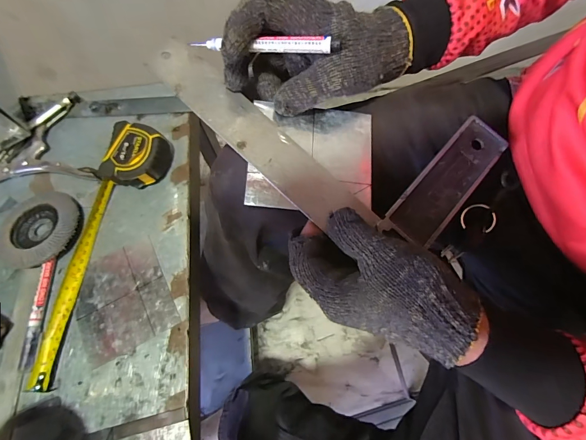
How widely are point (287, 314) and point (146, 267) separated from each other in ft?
1.85

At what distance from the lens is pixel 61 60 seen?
2.740 ft

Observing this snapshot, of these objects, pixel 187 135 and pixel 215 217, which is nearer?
pixel 215 217

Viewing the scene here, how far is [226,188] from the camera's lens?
0.30 meters

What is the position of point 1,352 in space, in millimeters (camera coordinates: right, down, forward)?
(-299, 136, 330)

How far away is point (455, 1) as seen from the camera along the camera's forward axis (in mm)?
275

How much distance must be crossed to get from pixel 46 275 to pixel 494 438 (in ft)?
1.52

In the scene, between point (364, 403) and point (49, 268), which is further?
point (364, 403)

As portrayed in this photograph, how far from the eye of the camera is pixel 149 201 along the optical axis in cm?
38.8

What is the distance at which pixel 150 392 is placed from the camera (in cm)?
32.0

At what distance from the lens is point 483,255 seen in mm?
327

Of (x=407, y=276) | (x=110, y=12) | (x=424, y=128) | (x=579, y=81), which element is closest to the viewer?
(x=407, y=276)

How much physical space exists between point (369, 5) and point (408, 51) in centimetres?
61.3

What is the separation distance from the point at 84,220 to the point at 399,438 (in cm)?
42.2

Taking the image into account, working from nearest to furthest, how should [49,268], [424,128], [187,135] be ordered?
[424,128] → [49,268] → [187,135]

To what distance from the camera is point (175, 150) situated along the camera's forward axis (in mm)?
413

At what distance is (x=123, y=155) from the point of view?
1.218ft

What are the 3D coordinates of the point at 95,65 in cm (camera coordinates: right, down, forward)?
(-52.8, -41.4, 85.8)

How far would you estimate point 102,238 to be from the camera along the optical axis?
37.4 cm

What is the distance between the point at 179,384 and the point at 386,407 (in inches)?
25.11

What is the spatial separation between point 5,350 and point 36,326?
0.120 feet

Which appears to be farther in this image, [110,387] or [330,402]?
[330,402]

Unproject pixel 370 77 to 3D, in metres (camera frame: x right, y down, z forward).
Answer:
(0.066, -0.120, 0.272)
